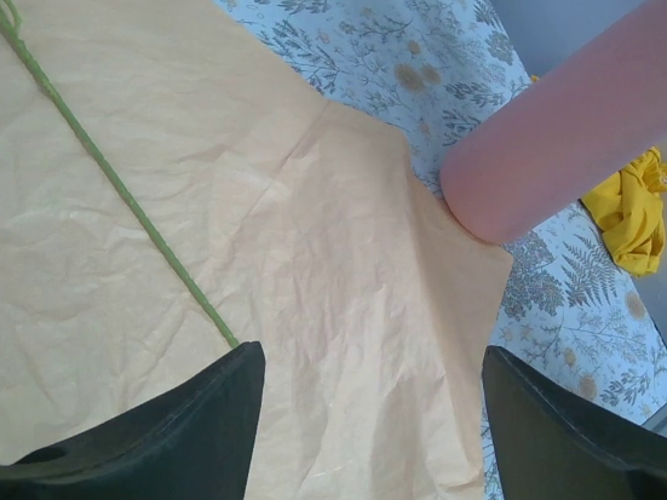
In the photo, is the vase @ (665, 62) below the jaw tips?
No.

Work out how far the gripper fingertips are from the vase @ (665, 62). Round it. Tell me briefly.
About 36 cm.

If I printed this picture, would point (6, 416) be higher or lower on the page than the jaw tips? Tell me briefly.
In the picture, point (6, 416) appears lower than the jaw tips.

